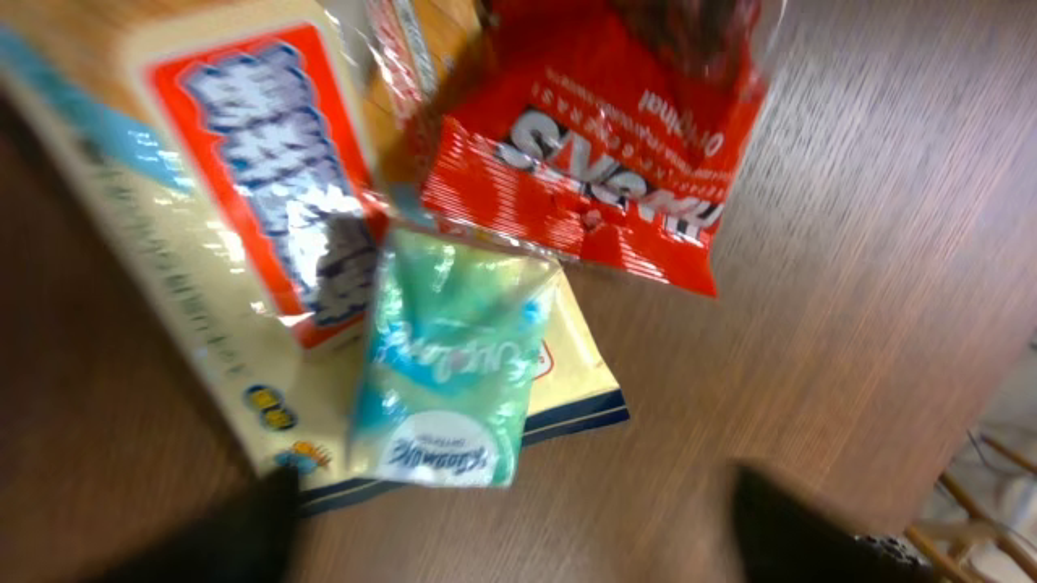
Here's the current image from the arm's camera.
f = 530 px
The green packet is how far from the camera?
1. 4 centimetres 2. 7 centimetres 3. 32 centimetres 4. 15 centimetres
4
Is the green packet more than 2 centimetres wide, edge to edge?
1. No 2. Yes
2
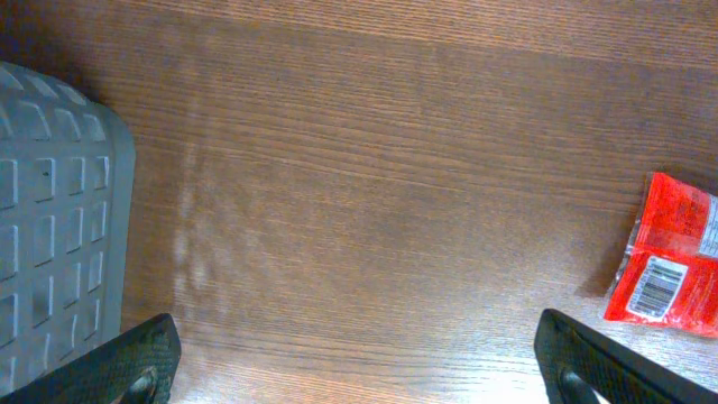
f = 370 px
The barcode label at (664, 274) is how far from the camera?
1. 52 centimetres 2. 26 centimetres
2
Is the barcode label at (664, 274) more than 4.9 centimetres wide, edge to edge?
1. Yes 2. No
2
